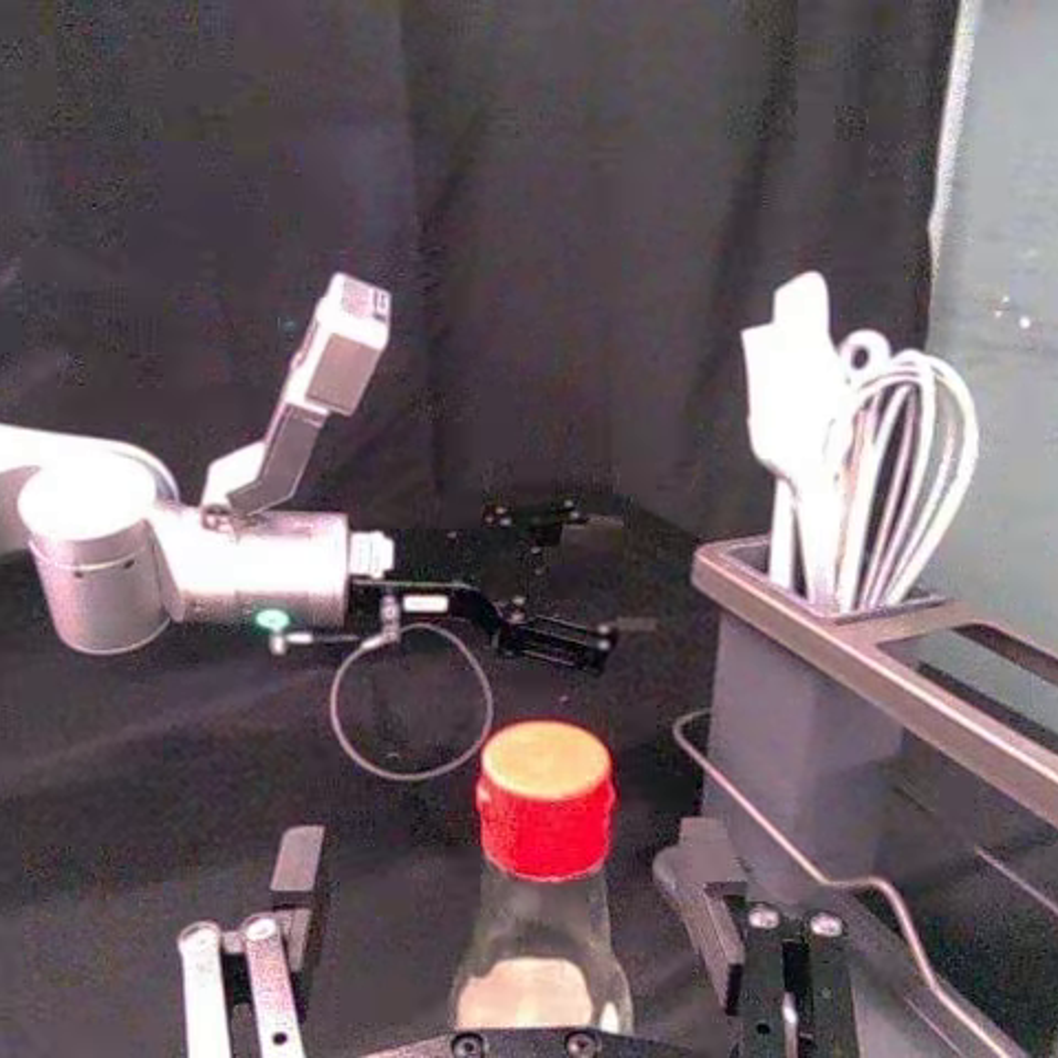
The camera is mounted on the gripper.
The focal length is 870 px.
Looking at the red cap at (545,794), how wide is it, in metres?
0.029 m wide.
